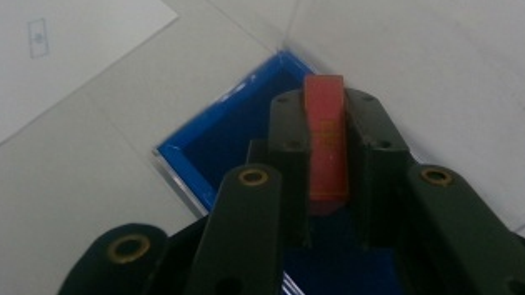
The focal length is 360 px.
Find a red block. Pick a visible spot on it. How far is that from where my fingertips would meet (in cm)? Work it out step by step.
Where the fingertips would meet: pixel (318, 120), depth ~ 11.2 cm
Red block: pixel (322, 87), depth ~ 10.8 cm
Forward = object depth - fingertip depth = 10.8 - 11.2 = -0.4 cm
Right of the fingertips ~ 0.1 cm
Down from the fingertips ~ -1.0 cm
Straight-line distance = sqrt(forward**2 + right**2 + down**2) = sqrt((-0.4)**2 + 0.1**2 + (-1.0)**2) = 1.1 cm
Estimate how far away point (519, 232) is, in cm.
16.4
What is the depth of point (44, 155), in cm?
18.5
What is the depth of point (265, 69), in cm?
18.7
